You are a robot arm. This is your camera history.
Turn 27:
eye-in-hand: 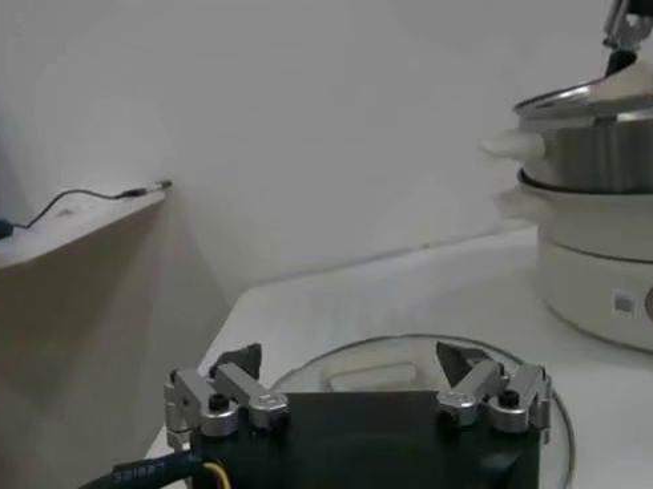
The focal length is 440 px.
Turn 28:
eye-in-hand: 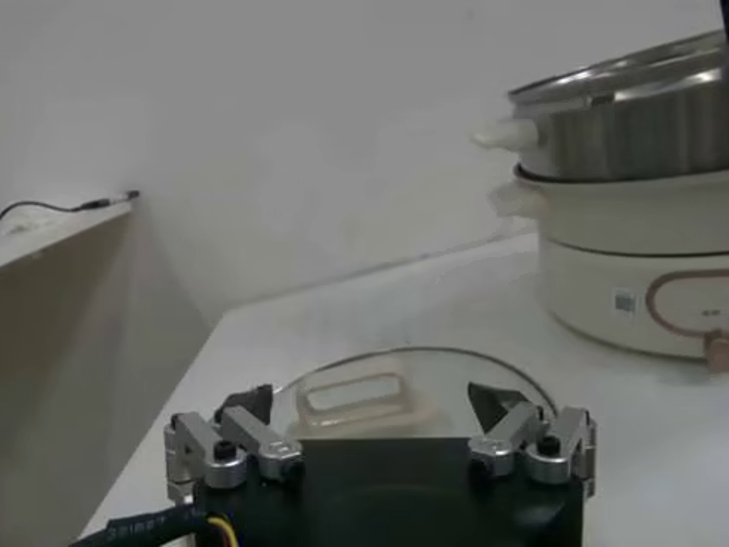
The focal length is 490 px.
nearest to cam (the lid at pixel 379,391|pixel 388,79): the lid at pixel 379,391
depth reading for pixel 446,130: 71.6 cm
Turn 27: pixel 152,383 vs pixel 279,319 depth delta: 26.1 cm
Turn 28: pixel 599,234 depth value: 38.2 cm
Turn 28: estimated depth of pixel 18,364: 84.0 cm
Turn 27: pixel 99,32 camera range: 71.1 cm
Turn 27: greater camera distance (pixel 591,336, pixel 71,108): pixel 71,108
